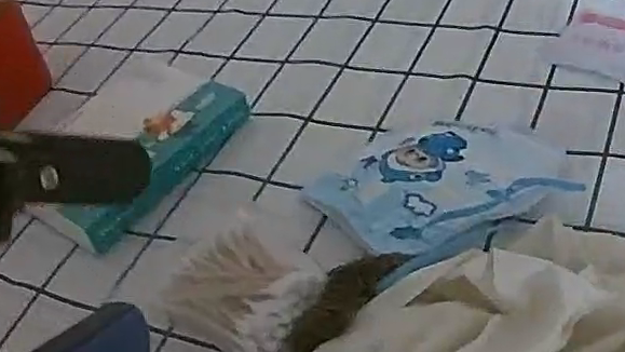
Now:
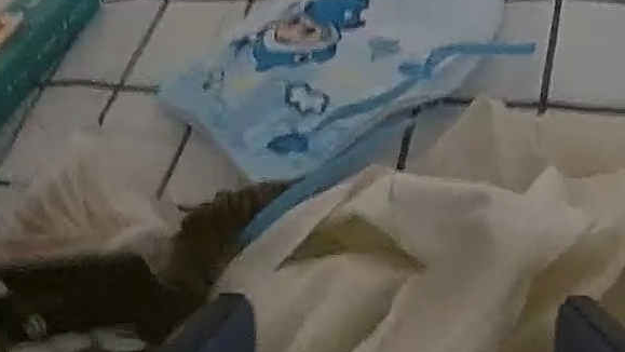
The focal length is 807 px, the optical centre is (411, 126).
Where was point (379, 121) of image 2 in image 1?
[472, 225]
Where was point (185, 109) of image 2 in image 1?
[325, 202]
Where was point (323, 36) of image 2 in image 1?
[432, 163]
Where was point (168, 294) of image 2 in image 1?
[320, 318]
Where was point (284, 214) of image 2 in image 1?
[410, 273]
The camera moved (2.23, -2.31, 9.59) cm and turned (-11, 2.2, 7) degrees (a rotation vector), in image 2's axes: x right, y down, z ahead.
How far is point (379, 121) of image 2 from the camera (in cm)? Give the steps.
Same point in image 1: (472, 225)
Lens distortion: small
With the camera's turn undone = (472, 225) rotated by (11, -2.2, -7) degrees = (443, 64)
Shift in x = 443 - 379 = 64 px
Pixels from centre = 443 - 411 = 32 px
Depth = (focal length × move right - pixels from centre × move ahead) / shift = (807 × 2.23 - 32 × 9.59) / 64 = (1799.61 - 306.88) / 64 = 1492.73 / 64 = 23.3 cm
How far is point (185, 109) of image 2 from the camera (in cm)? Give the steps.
Same point in image 1: (325, 202)
Lens distortion: too large to triangulate
Estimated depth ≈ 25.4 cm
